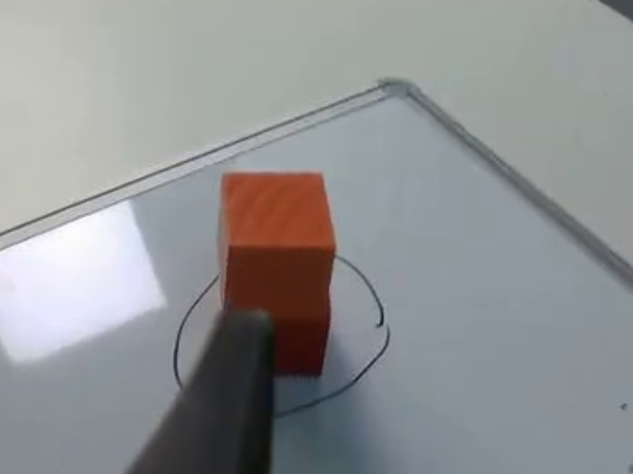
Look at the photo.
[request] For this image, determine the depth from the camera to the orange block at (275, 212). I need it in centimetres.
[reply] 50.7 cm
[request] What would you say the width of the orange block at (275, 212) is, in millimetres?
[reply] 50 mm
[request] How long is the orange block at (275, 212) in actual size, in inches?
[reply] 2.8 in
